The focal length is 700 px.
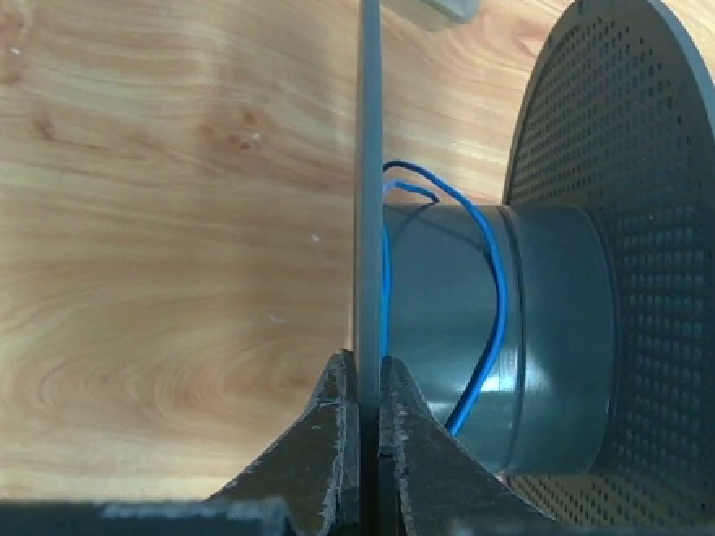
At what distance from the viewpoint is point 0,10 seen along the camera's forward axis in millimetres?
240

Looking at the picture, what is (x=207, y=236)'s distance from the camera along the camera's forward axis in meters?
0.287

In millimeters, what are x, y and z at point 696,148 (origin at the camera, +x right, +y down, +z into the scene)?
(66, -23, 136)

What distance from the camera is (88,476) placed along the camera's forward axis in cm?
27.2

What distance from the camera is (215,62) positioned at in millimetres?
281

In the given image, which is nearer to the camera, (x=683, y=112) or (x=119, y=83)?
(x=683, y=112)

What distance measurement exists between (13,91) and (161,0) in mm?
64

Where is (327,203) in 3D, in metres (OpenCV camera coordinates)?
(-0.013, -0.028, 0.315)

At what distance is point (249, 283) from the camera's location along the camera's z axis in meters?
0.299

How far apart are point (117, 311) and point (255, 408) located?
7.4cm

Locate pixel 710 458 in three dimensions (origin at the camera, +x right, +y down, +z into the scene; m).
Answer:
(0.064, 0.035, 0.124)

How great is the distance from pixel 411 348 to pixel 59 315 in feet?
0.506

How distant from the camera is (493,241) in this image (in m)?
0.179

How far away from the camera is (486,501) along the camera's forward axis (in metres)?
0.077

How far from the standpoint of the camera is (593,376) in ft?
0.548

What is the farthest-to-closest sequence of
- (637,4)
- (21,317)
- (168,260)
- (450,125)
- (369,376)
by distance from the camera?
1. (450,125)
2. (168,260)
3. (21,317)
4. (637,4)
5. (369,376)

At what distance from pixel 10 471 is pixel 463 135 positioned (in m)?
0.247

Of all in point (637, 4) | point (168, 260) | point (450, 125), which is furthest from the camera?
point (450, 125)

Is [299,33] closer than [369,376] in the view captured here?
No

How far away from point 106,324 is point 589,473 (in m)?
0.184

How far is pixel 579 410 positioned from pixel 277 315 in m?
0.165

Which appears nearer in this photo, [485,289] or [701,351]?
[701,351]

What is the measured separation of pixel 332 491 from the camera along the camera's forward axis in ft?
0.263
